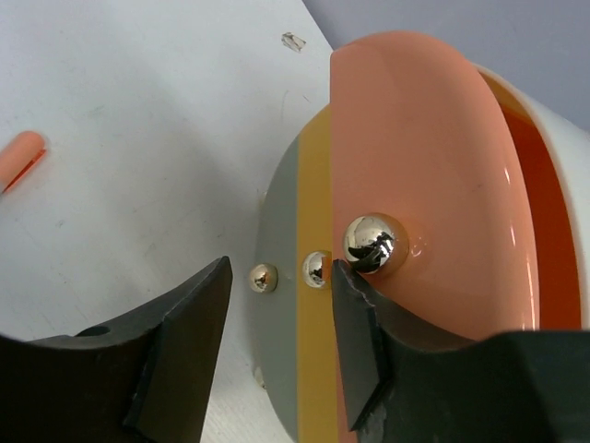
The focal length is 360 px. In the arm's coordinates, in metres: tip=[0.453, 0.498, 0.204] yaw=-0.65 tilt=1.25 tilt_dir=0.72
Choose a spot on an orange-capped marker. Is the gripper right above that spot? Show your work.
Orange-capped marker: at (25, 149)
Spot straight below the gripper: (181, 302)
Gap right in the picture ≈ -0.119 m
Gap up in the picture ≈ 0.092 m
Picture right, in the arm's axes = (cos(yaw), sin(yaw)) = (cos(-0.65), sin(-0.65)) = (0.796, -0.605)
Picture up, in the arm's axes = (-sin(yaw), cos(yaw)) = (0.605, 0.796)
Move = gap right × picture right + gap up × picture up = -0.119 × (0.796, -0.605) + 0.092 × (0.605, 0.796) = (-0.039, 0.145) m
Target = tip + move = (0.453, 0.498) + (-0.039, 0.145) = (0.414, 0.643) m
Length of the move = √((-0.039)² + 0.145²) = 0.150 m
Lined up (within 0.02 m)? 0.150 ≥ 0.02, so no
